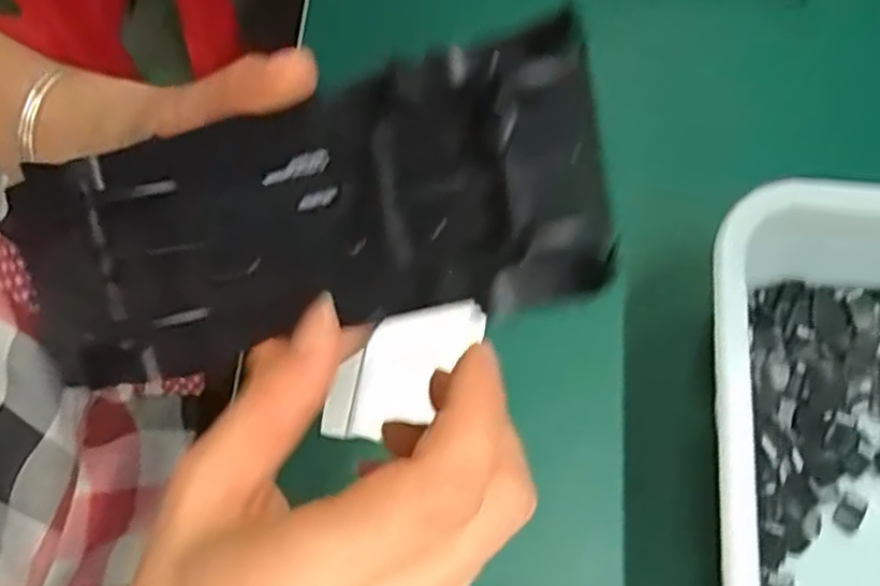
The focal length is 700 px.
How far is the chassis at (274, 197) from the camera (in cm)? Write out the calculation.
Edge pixels: (38, 312), (601, 143)
True size ≈ 18.2 cm
Size in pixels = sqrt((601 - 38)^2 + (312 - 143)^2) = 588 px
Depth = focal length * true size / size in pixels = 700 * 18.2 / 588 = 21.7 cm
